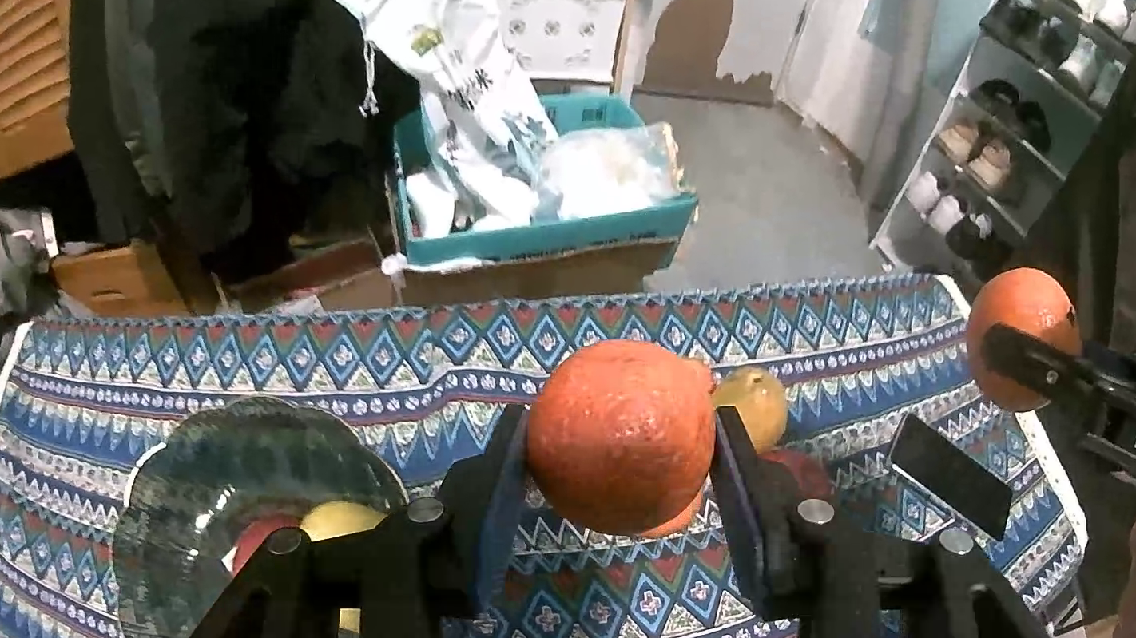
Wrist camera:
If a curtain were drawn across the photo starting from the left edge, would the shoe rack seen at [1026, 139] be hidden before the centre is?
no
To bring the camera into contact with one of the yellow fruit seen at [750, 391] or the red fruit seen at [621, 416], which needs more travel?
the yellow fruit
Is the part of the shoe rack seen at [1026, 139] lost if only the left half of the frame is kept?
yes
